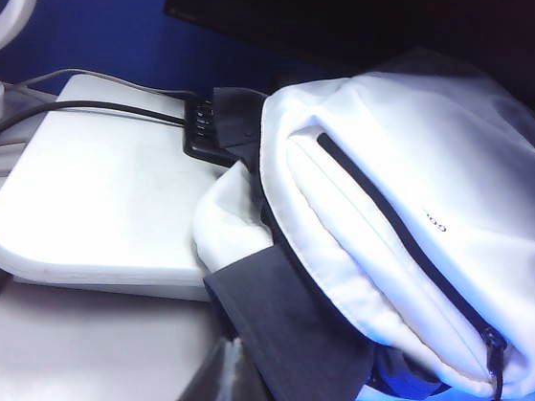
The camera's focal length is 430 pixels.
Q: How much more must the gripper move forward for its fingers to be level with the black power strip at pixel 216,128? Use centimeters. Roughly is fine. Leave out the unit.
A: 33
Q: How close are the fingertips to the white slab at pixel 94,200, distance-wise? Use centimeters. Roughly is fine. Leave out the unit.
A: 29
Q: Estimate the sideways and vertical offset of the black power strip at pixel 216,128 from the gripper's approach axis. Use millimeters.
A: left 51, then down 90
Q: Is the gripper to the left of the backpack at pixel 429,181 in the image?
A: Yep.
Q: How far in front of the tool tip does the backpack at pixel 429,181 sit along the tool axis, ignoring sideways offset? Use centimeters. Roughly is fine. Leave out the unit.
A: 20
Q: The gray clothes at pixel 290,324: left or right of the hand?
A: right
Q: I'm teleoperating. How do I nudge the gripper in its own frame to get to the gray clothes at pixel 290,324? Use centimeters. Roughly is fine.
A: right 2, then down 14, then forward 13
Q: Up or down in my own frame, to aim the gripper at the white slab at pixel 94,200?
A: down
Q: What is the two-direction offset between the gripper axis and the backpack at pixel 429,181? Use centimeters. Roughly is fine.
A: right 12, then down 7
